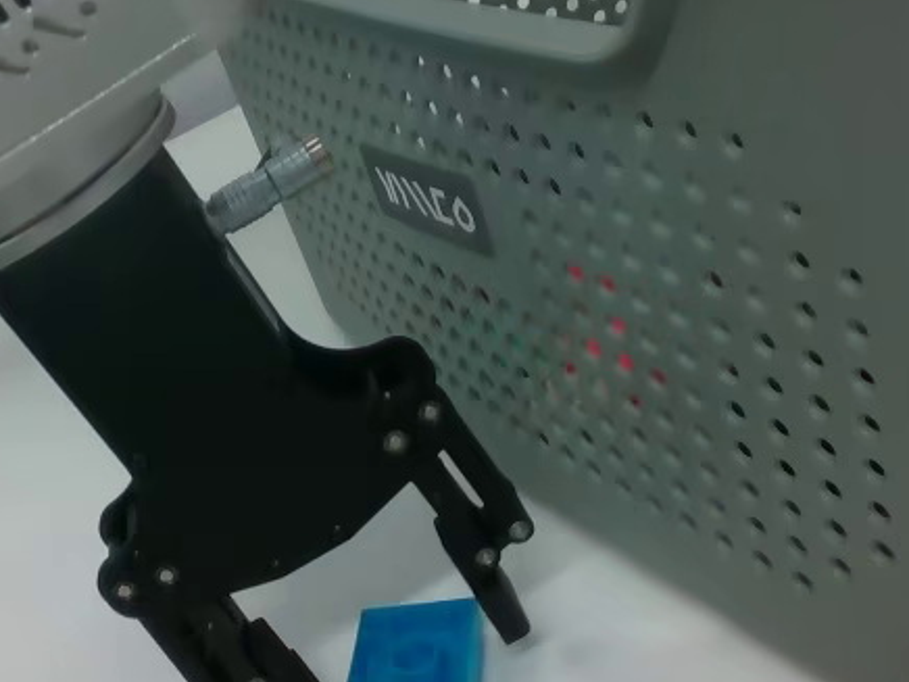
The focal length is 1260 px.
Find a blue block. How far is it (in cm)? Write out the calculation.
Pixel: (418, 649)
Edge pixels: (350, 667), (481, 657)
Size in the image = √((481 - 350)² + (667 - 657)²) = 131 px
Actual size ≈ 3.3 cm
Distance = focal length · actual size / size in the image = 1260 · 3.3 / 131 = 31.7 cm
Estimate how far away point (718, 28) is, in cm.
19.2
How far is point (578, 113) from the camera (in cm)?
23.3
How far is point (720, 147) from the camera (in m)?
0.207
